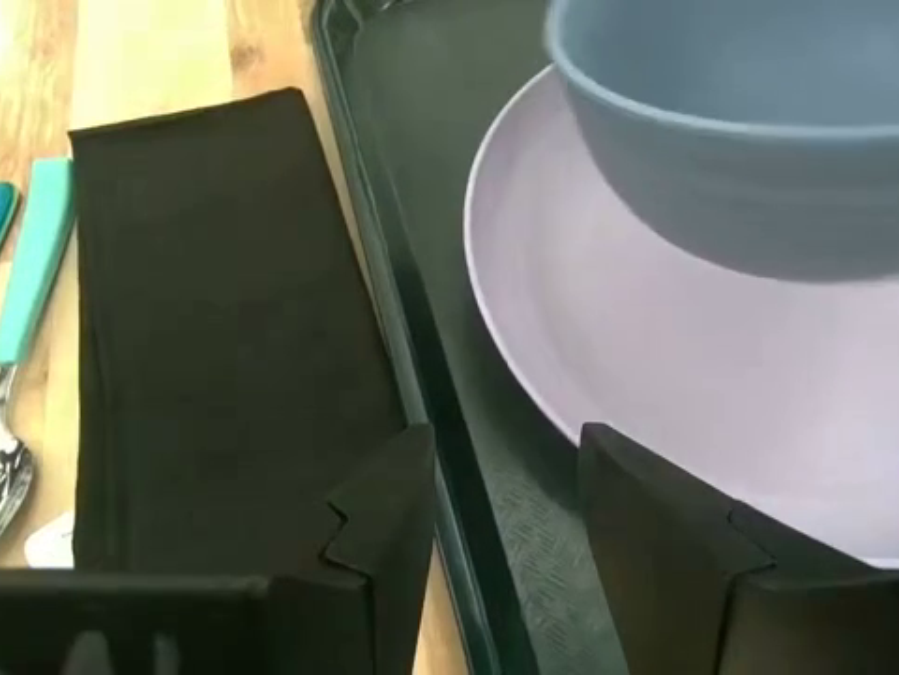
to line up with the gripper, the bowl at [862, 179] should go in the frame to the left.
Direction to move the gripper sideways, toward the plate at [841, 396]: right.
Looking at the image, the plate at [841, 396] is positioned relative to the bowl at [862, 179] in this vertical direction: down.
